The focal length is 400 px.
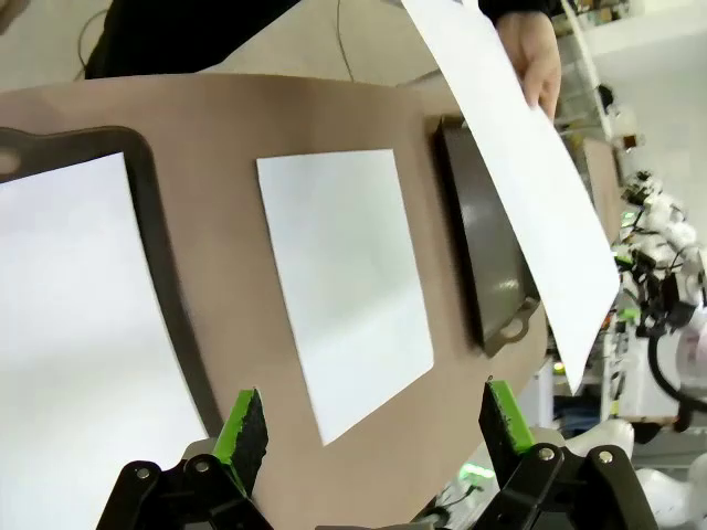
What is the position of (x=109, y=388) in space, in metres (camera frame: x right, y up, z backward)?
(-0.183, -0.079, -0.249)

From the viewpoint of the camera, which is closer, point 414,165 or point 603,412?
point 414,165

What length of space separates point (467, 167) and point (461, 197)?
0.069 meters

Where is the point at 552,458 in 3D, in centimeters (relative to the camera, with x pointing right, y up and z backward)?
(5.0, -4.6, -8.7)

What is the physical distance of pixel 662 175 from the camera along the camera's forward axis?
3.272m

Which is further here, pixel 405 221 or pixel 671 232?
pixel 671 232

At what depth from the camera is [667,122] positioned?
3.022m

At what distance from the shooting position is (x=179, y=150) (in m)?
0.304

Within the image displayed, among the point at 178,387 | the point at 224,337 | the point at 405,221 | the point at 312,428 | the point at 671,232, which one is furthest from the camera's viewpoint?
the point at 671,232

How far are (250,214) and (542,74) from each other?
30.1 cm

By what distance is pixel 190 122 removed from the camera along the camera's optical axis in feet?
1.025

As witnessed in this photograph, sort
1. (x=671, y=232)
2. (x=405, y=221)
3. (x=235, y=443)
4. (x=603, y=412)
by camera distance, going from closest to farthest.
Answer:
(x=235, y=443), (x=405, y=221), (x=671, y=232), (x=603, y=412)

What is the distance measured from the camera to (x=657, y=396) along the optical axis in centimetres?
178.6

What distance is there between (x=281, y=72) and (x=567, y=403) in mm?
2657

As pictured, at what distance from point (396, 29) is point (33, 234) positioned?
2405 mm

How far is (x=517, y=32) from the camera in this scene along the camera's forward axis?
308 mm

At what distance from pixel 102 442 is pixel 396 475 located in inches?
14.65

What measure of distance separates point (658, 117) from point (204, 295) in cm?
463.6

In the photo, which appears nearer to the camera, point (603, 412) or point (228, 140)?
point (228, 140)

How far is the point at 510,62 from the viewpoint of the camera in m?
0.307

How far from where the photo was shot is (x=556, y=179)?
0.300 meters

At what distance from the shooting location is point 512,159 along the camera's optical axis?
25.2 centimetres

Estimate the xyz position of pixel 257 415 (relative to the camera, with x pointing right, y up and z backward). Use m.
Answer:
(-0.034, -0.045, -0.127)
